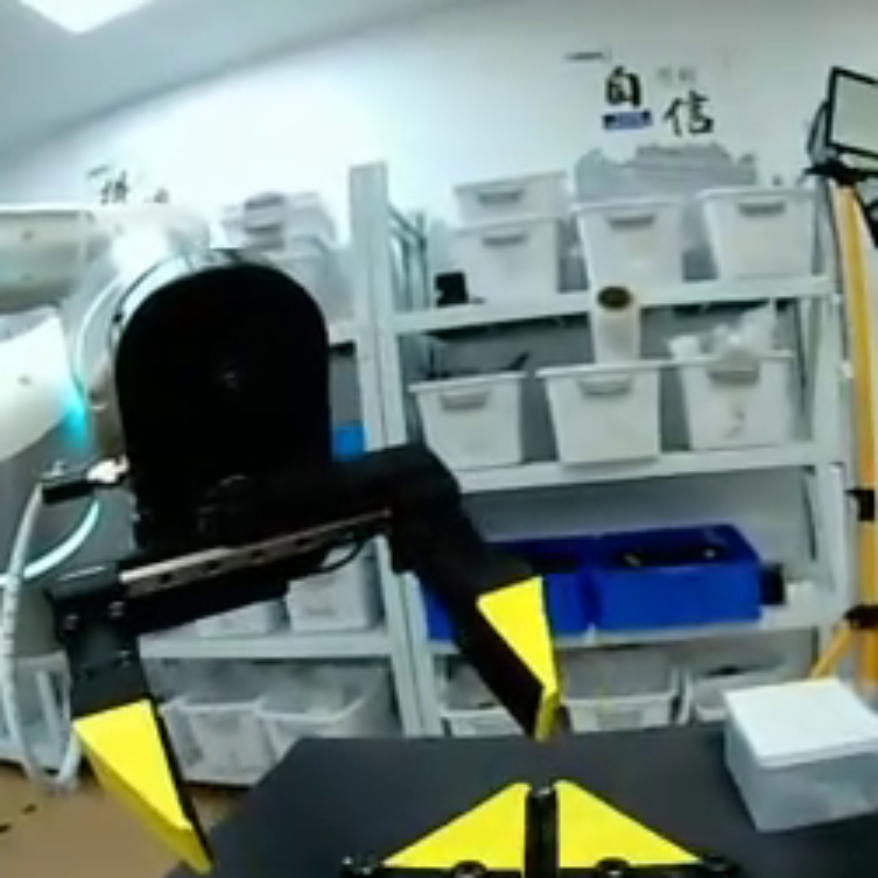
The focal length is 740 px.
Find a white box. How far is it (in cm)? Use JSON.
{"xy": [606, 407], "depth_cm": 171.6}
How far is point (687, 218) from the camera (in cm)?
180.8
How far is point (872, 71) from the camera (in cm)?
204.3
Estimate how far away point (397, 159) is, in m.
2.27
